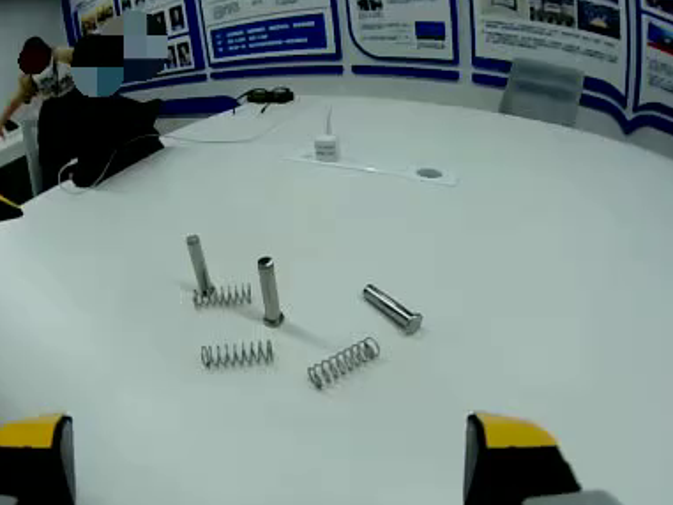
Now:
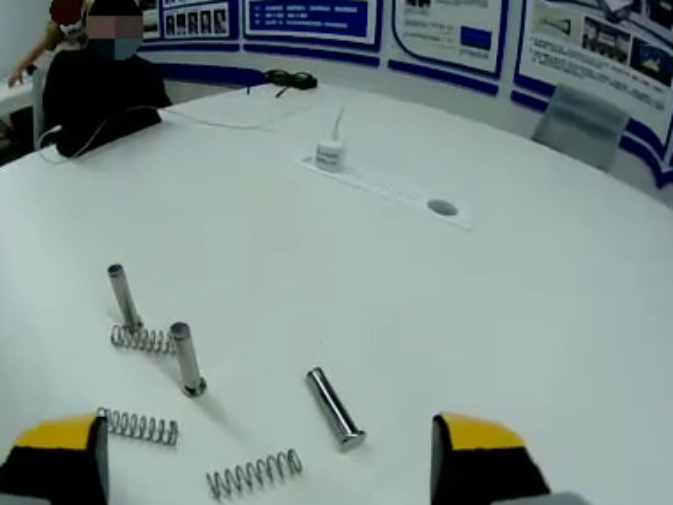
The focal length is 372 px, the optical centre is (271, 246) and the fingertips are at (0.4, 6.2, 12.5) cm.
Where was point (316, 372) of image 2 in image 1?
[369, 287]
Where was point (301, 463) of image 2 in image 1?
[377, 347]
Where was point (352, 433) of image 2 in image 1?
[411, 317]
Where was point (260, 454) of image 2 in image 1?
[345, 346]
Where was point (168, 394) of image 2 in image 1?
[254, 328]
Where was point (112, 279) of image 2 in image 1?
[189, 248]
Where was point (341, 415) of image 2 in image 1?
[399, 309]
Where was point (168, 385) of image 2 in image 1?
[251, 323]
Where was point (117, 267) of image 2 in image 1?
[193, 237]
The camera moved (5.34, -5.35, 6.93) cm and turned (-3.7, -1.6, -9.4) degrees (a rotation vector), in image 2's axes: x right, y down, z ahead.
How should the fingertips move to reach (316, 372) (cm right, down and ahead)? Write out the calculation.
Same point in image 1: (369, 287)
Lens distortion: small
Corrected for the turn = (369, 287) rotated by (3.7, 1.6, 9.4) degrees = (373, 279)
Disparity in y = 279 - 372 = -93 px
Pixels from centre = 279 - 246 = 33 px
Depth = (focal length * move down - pixels from centre * move ahead) / disparity = (372 * (-5.35) - 33 * 6.93) / (-93) = (-1990.2 - 228.69) / (-93) = -2218.89 / (-93) = 23.9 cm
Right of the camera ≈ 3.1 cm
Down from the camera ≈ 8.5 cm
Offset = (right, down, depth) - fingertips = (3.1, 8.5, 23.9) - (0.4, 6.2, 12.5) = (2.7, 2.3, 11.4) cm
Would closing now pinch that exact spot? no
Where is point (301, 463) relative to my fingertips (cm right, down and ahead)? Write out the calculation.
Same point in image 1: (377, 347)
Lens distortion: too large to triangulate
Estimated depth ≈ 18.3 cm
Right of the camera ≈ 1.7 cm
Down from the camera ≈ 12.2 cm
Offset = (right, down, depth) - fingertips = (1.7, 12.2, 18.3) - (0.4, 6.2, 12.5) = (1.3, 6.0, 5.8) cm
Would closing now pinch that exact spot? no
